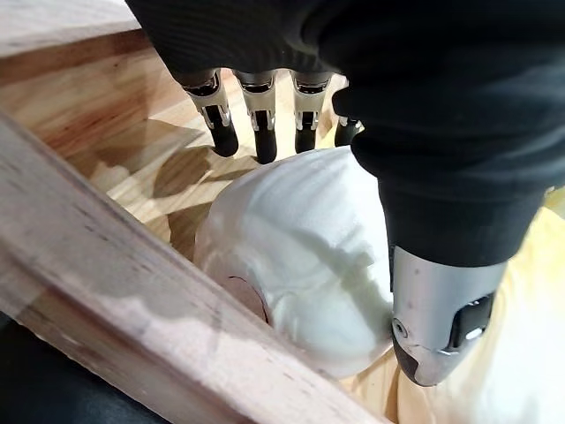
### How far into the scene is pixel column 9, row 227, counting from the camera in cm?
7.7 cm

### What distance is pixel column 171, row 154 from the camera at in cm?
20.3 cm

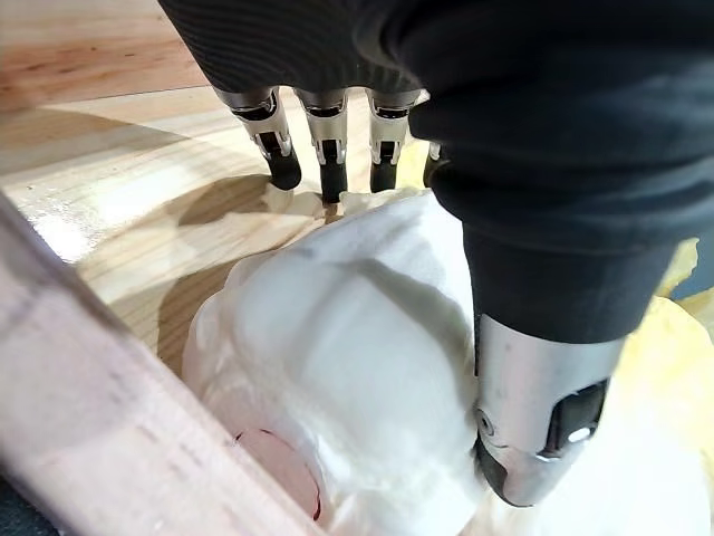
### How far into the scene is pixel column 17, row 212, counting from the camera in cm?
7.1 cm

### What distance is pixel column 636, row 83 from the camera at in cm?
4.0 cm

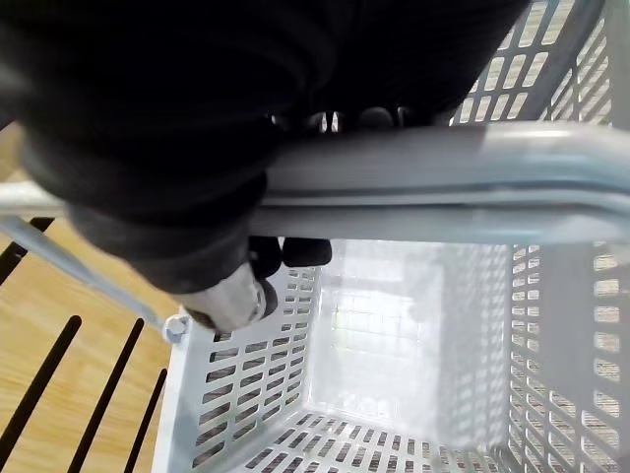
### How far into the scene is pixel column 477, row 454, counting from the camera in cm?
26.3 cm

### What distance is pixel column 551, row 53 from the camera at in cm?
18.3 cm

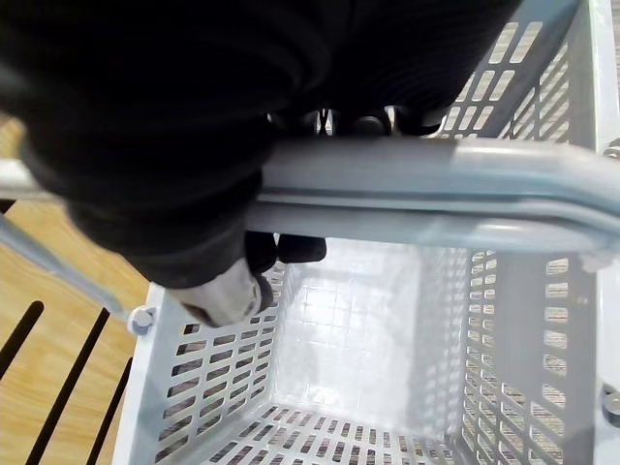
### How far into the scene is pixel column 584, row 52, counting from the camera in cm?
14.1 cm

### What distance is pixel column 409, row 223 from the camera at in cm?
7.2 cm

